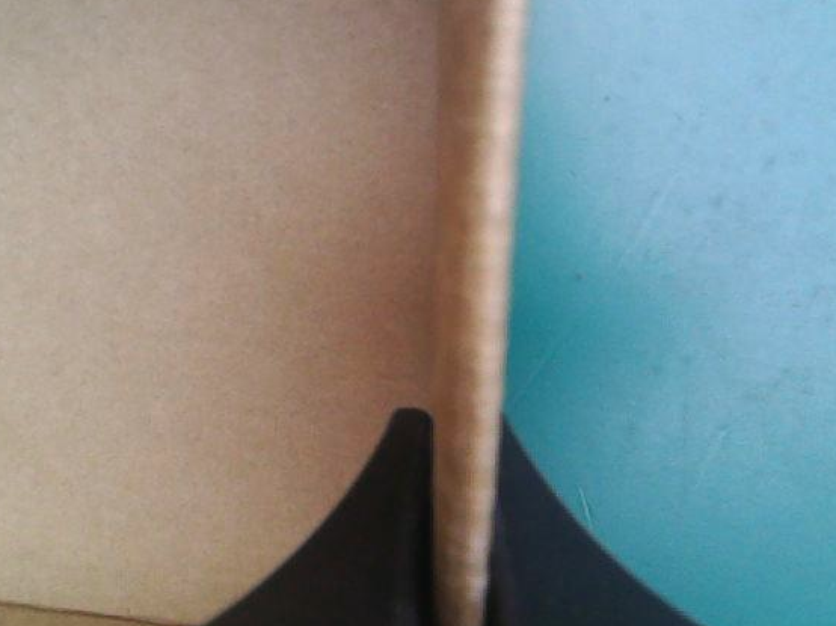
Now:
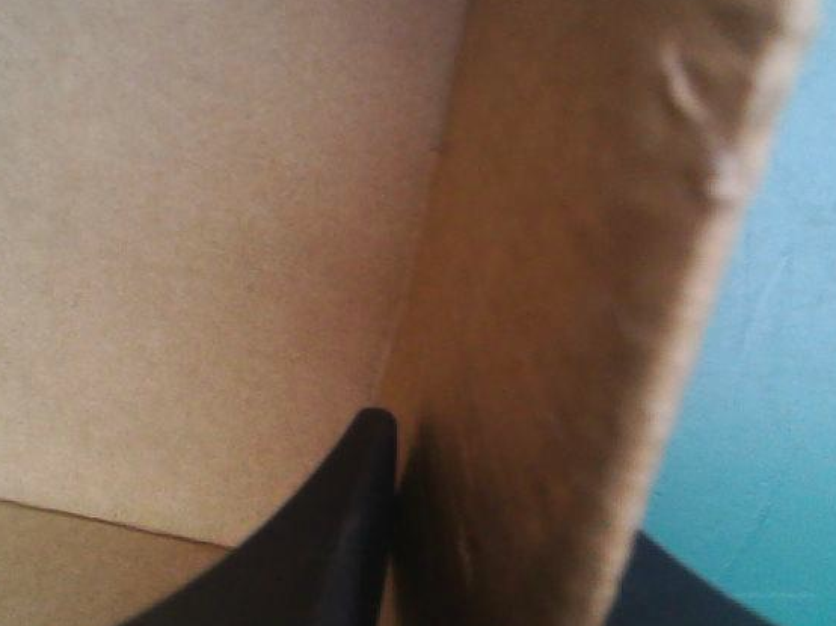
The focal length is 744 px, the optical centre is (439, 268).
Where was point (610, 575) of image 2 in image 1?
on the gripper
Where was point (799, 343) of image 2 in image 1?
[736, 517]
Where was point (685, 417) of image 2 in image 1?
hidden
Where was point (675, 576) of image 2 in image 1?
on the gripper
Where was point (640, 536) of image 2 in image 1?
on the gripper
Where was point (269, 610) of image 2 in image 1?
on the gripper
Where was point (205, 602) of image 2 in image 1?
on the gripper
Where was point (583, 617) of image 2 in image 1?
on the gripper
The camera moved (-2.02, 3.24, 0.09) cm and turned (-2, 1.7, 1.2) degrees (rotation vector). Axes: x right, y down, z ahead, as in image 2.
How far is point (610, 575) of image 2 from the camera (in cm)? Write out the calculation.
In image 1: it moves with the camera, so can't triangulate
Depth ≈ 7.4 cm
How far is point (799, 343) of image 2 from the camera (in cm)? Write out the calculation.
In image 1: (736, 517)
Lens distortion: small
With the camera's turn undone = (736, 517) rotated by (2, -1.7, -1.2) degrees = (712, 480)
Disparity in y = 480 - 343 = 137 px
Pixels from centre = 480 - 268 = 212 px
Depth = (focal length · move down - pixels from centre · move ahead) / disparity = (744 · 3.24 - 212 · 0.09) / 137 = (2410.56 - 19.08) / 137 = 2391.48 / 137 = 17.5 cm
